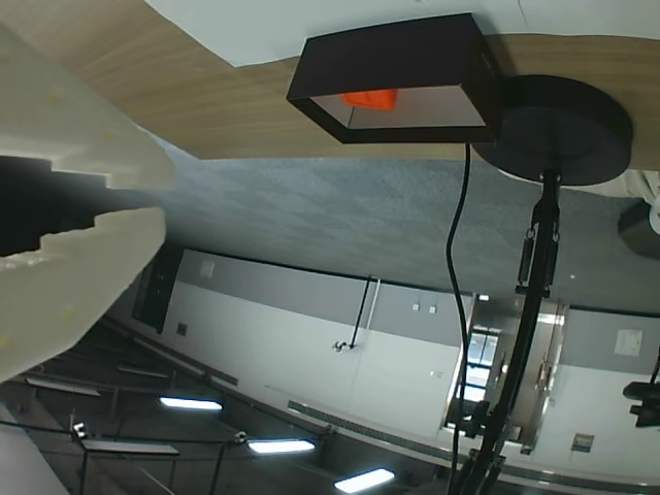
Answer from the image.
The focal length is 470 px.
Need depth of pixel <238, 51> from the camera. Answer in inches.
17.2 inches
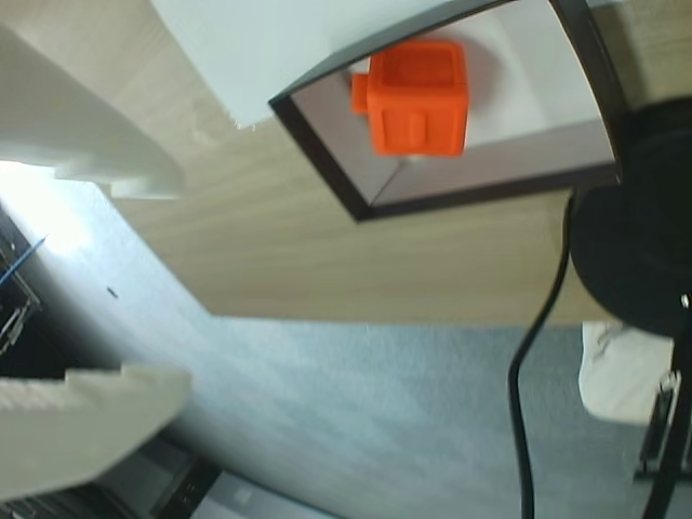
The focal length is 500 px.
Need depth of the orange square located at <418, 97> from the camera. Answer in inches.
8.4 inches
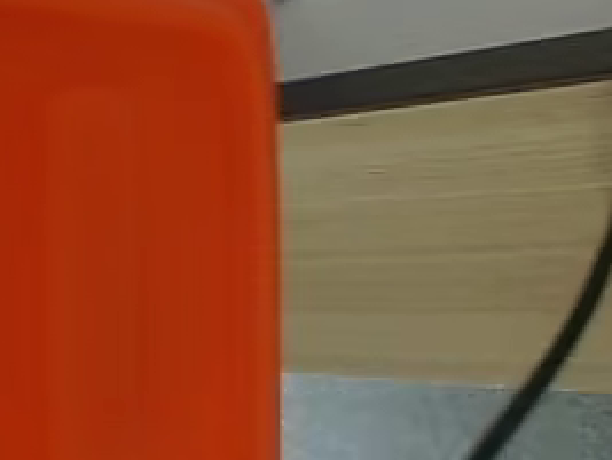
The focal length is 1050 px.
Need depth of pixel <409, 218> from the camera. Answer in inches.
12.9 inches
